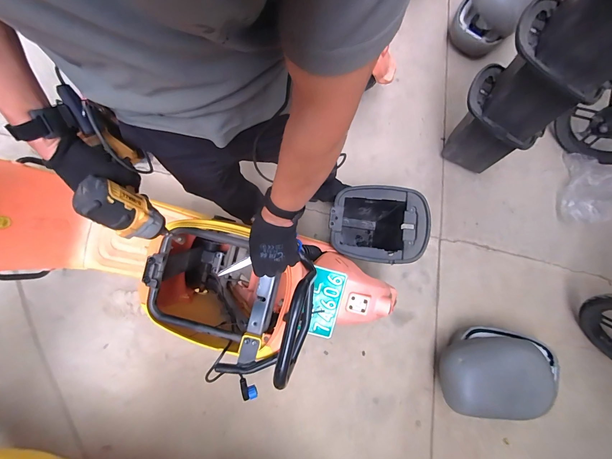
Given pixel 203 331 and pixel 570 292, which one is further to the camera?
pixel 570 292

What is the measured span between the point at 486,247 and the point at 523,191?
1.055ft

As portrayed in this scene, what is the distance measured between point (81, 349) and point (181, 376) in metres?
0.43

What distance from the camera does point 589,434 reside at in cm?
100.4

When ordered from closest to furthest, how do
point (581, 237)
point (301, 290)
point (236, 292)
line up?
point (301, 290) → point (236, 292) → point (581, 237)

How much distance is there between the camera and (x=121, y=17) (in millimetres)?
195

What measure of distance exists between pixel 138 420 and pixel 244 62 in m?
1.35

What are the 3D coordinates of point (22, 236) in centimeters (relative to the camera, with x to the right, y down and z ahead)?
(-79.6, 2.1, 80.5)

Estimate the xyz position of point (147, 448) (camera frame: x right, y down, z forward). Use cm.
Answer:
(-59.4, 81.7, 107.1)

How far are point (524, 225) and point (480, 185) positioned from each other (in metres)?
0.25

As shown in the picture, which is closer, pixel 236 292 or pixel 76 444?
pixel 236 292

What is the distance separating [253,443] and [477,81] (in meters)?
1.56

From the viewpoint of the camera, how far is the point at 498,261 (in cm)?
121.5

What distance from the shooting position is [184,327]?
63.8 cm

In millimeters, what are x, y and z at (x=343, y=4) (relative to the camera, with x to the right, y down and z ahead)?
(24, -139, 178)

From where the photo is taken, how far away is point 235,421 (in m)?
1.11

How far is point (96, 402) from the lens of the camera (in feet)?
3.70

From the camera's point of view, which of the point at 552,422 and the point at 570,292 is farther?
the point at 570,292

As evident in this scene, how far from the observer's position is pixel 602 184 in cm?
116.3

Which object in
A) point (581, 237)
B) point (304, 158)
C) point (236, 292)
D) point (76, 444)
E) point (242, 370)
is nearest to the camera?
point (304, 158)

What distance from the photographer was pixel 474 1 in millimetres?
1380

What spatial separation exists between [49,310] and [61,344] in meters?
0.15

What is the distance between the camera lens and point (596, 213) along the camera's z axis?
1.15m
